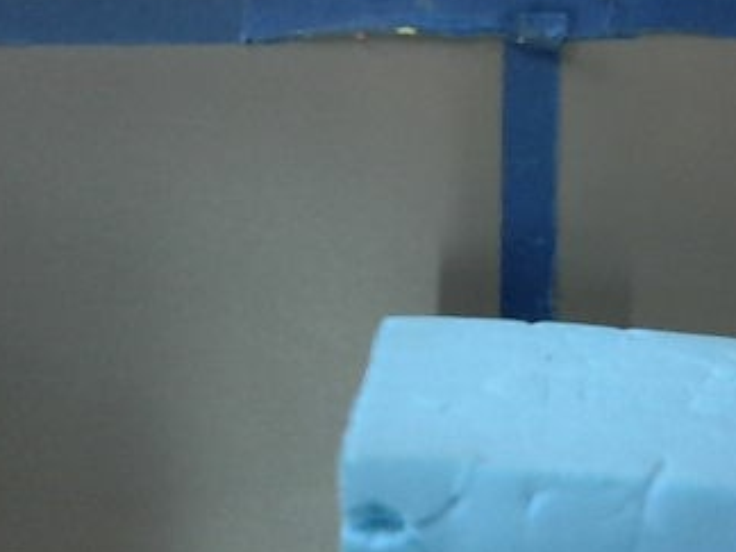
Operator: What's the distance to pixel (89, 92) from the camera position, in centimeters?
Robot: 19.3
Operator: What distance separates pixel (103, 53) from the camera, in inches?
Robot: 7.5
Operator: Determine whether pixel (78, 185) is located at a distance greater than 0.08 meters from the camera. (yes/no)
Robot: Yes
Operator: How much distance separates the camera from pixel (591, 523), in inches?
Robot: 4.6
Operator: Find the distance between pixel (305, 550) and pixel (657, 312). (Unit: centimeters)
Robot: 7.9
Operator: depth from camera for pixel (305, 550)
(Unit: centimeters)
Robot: 20.2
